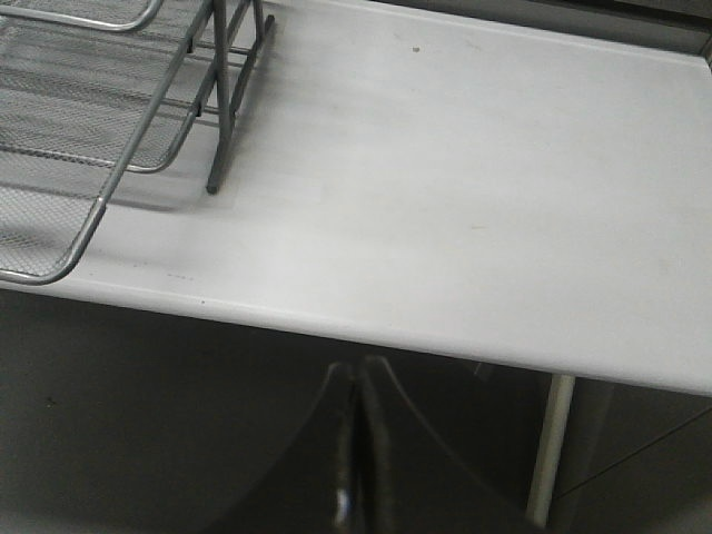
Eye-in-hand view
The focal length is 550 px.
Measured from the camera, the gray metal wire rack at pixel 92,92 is 538mm away.
